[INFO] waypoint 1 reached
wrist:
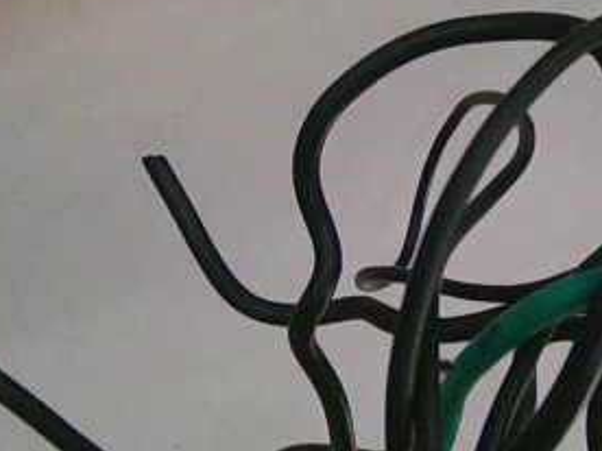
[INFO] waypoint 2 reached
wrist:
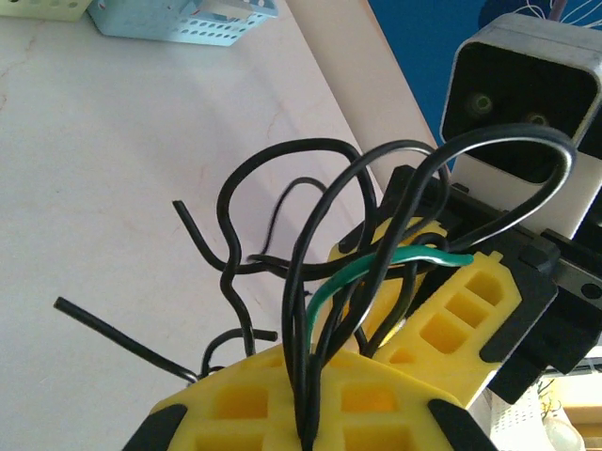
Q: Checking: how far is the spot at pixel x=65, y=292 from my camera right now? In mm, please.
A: 239 mm.
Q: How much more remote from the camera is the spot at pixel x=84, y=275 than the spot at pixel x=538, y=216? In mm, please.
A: 106 mm.
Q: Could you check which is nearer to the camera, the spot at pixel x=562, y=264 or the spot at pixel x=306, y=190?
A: The spot at pixel x=562, y=264.
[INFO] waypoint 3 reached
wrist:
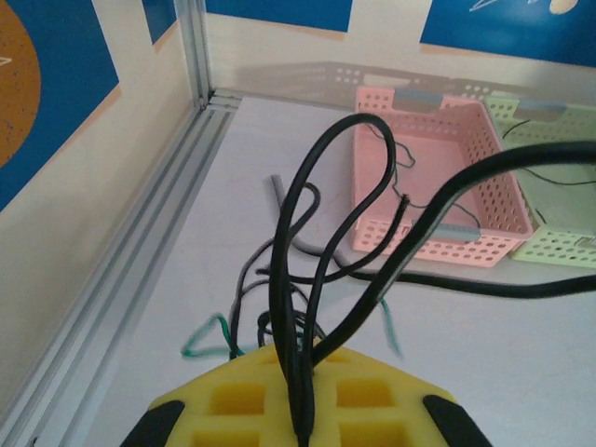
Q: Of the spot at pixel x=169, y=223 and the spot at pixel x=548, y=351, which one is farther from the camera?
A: The spot at pixel x=169, y=223.
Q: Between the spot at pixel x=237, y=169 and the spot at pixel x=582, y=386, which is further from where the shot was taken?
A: The spot at pixel x=237, y=169.
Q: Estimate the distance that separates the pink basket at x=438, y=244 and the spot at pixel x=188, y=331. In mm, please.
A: 310 mm.
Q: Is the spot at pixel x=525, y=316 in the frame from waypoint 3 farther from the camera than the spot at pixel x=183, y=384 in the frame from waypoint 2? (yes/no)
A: Yes.
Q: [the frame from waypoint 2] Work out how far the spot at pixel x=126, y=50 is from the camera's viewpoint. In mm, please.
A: 351 mm.
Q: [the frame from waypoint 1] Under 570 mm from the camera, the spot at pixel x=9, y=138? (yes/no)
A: Yes.
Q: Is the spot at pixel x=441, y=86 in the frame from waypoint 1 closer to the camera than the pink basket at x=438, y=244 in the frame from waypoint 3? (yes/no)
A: Yes.
